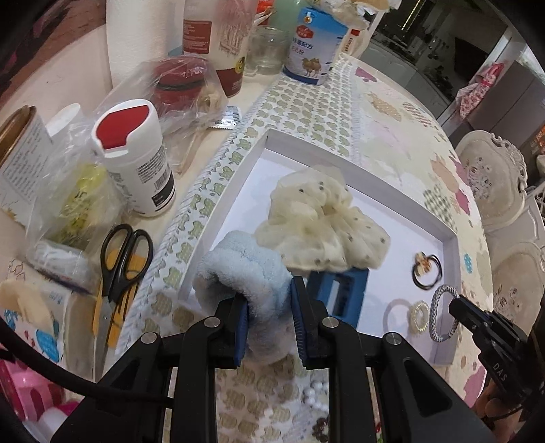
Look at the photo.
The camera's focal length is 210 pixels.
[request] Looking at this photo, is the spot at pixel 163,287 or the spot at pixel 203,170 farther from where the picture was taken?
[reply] The spot at pixel 203,170.
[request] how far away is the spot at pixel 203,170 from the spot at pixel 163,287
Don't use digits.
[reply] One hundred thirty-six millimetres.
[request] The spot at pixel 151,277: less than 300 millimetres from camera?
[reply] Yes.
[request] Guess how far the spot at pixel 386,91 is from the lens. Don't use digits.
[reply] Four hundred ninety-nine millimetres.
